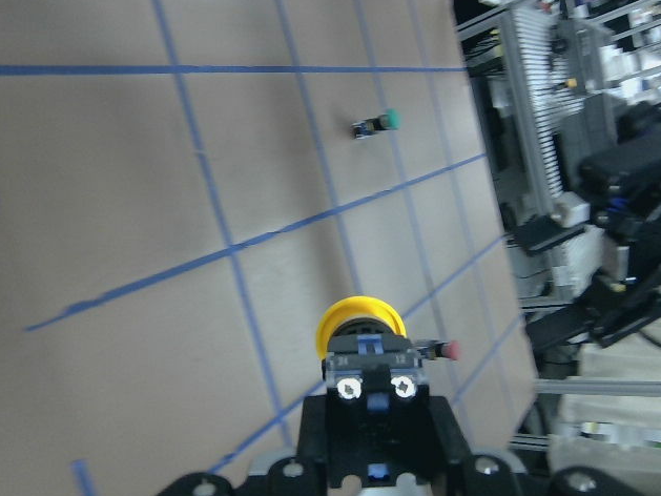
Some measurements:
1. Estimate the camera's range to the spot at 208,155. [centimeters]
61.8 centimeters
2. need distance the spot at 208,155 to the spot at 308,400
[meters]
0.514 meters
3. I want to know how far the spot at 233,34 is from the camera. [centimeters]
67.1 centimeters
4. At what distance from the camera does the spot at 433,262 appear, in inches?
39.3 inches
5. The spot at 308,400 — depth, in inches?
6.1 inches
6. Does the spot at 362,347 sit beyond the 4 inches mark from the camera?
Yes
